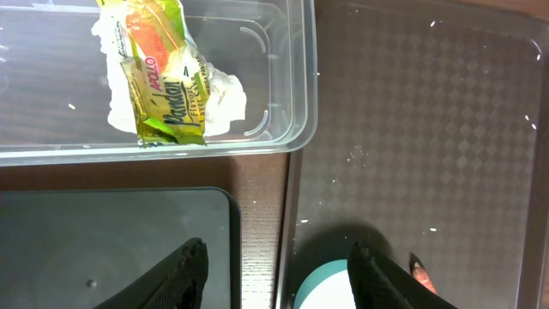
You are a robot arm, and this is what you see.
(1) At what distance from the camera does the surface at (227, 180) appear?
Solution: 27.1 cm
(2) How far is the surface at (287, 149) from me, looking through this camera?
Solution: 17.2 cm
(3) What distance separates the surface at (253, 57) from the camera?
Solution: 26.8 cm
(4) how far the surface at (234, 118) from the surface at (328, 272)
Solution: 16.3 cm
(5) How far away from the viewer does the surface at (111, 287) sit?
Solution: 25.6 cm
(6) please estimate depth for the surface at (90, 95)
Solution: 24.8 cm
